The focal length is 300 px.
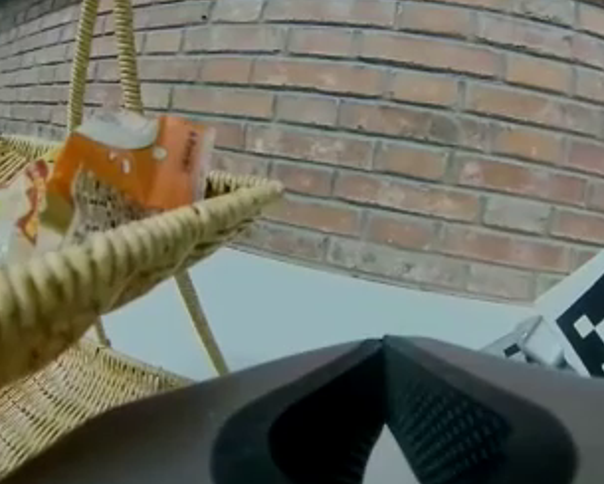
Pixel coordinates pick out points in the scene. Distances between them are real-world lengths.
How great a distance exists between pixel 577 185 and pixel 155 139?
54.8cm

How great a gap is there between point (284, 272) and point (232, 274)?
0.087 meters

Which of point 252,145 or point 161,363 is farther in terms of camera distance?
point 252,145

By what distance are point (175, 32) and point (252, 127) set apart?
0.944 feet

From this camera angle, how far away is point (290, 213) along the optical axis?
54.4 cm

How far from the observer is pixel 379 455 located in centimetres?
22.2

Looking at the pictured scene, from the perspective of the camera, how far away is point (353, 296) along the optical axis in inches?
18.62

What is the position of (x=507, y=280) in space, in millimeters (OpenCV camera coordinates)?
(343, 78, 435)

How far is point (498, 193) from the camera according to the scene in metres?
0.401

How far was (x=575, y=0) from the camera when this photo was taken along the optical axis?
0.251m

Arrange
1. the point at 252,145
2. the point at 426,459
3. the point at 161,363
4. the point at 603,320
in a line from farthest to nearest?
the point at 252,145, the point at 161,363, the point at 603,320, the point at 426,459

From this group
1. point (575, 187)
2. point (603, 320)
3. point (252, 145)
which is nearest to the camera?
point (603, 320)

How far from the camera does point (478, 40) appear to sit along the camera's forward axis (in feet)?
1.119

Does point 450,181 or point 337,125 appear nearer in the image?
point 450,181

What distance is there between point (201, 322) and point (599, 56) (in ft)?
2.051

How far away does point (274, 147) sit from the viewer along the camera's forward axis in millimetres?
520

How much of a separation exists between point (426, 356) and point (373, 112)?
0.431 m

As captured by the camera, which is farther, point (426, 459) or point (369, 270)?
point (369, 270)

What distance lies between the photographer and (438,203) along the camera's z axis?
0.442m

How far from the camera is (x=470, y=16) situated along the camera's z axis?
1.093 feet

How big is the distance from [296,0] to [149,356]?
22.13 inches

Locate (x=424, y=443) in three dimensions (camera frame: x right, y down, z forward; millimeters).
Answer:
(34, 63, 80)

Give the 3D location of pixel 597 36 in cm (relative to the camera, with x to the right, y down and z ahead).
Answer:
(45.7, -32.0, 25.5)
